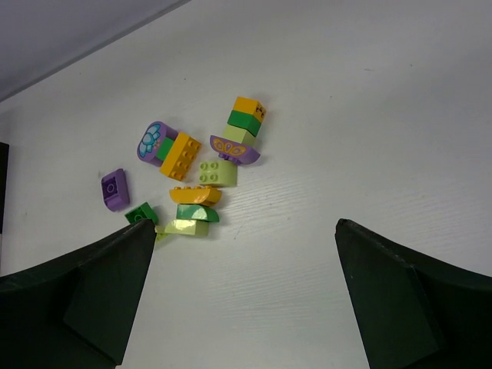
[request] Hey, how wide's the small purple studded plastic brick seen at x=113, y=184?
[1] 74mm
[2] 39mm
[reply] 2
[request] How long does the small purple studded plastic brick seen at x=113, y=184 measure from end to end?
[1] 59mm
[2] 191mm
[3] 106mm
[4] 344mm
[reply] 1
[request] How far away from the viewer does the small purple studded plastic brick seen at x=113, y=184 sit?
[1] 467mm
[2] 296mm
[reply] 1
